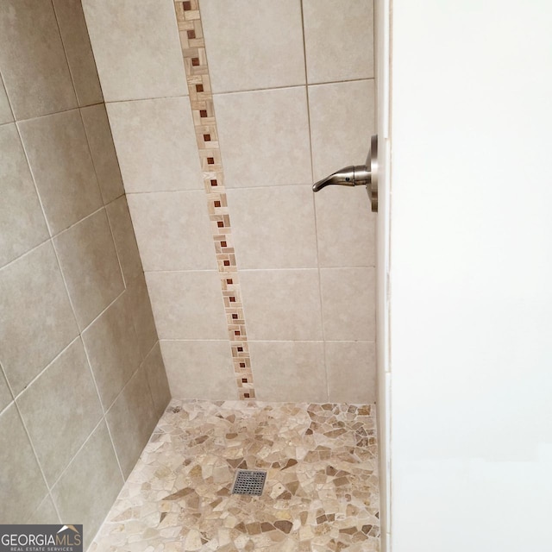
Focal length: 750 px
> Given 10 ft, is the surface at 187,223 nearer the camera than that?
Yes
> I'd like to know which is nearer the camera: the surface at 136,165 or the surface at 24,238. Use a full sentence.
When the surface at 136,165 and the surface at 24,238 are compared by distance to the camera, the closer is the surface at 24,238.
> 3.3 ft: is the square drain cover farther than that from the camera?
Yes
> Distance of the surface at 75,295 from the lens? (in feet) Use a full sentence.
Seen from the camera, the surface at 75,295 lies at a depth of 7.0 ft.
